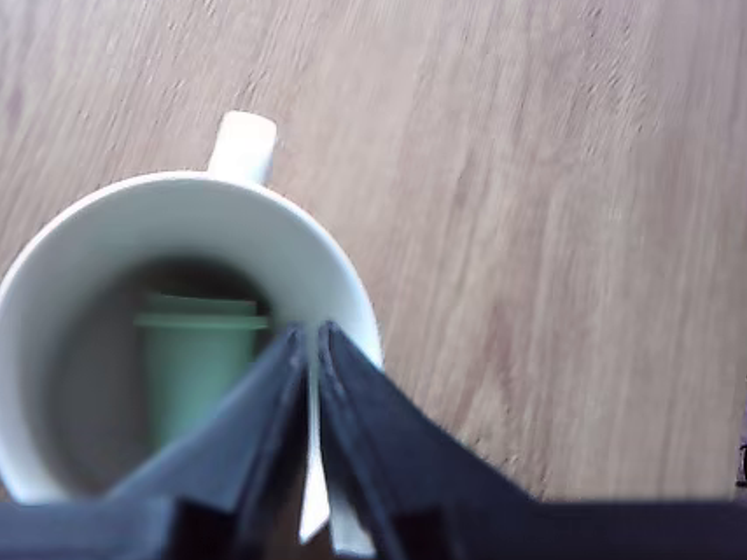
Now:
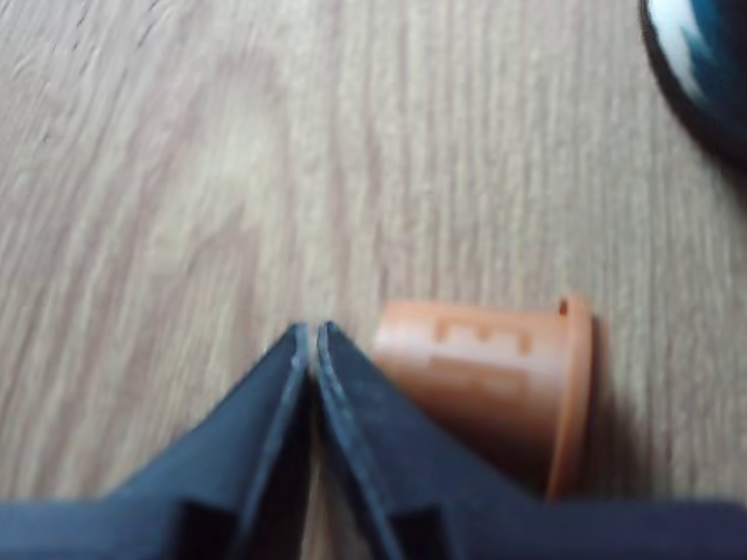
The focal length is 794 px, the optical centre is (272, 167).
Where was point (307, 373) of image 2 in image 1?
on the gripper
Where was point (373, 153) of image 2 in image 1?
out of view
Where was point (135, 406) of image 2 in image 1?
out of view
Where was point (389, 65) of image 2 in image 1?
out of view
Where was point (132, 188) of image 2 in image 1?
out of view
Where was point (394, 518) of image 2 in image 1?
on the gripper
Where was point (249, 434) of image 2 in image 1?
on the gripper
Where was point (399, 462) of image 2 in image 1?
on the gripper
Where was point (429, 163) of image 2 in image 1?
out of view
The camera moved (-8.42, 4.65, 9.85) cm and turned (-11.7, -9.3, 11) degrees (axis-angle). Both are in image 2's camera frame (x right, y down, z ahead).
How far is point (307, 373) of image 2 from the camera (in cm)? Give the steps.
Match in image 1: it moves with the camera, so can't triangulate
Depth ≈ 11.7 cm
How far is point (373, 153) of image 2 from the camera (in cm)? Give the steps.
Match in image 1: out of view, so can't triangulate
Depth ≈ 14.2 cm
